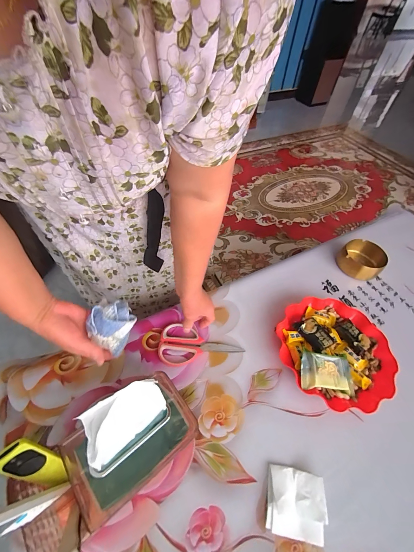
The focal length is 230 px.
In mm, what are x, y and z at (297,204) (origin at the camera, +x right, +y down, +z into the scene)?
(603, -475, 1542)

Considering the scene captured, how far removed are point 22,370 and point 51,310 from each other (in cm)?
22.9

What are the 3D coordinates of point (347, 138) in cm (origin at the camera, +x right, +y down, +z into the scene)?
(127.3, -125.0, 211.2)

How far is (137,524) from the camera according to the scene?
34.8 centimetres

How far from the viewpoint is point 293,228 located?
4.548 feet

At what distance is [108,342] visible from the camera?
1.289 feet

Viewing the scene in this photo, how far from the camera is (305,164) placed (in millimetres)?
1851

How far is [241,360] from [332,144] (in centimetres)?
229.4

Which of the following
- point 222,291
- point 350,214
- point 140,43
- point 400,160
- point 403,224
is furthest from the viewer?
point 400,160

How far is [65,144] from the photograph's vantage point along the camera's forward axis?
0.619 ft

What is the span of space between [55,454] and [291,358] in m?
0.437

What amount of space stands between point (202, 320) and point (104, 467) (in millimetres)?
300

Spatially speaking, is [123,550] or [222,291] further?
[222,291]

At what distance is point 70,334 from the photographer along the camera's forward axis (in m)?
0.357

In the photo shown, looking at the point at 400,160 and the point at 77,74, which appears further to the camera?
the point at 400,160

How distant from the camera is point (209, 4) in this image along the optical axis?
0.133 meters

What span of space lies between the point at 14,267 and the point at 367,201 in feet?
6.133

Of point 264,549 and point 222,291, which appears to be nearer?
point 264,549

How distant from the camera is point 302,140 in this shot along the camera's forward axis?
2.125m

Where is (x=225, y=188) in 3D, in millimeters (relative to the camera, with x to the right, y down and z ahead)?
(25, -117, 311)

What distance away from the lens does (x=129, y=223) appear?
436 mm

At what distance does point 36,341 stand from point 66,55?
115.5cm

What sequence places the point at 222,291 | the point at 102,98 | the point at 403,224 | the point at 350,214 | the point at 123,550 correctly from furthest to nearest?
the point at 350,214, the point at 403,224, the point at 222,291, the point at 123,550, the point at 102,98
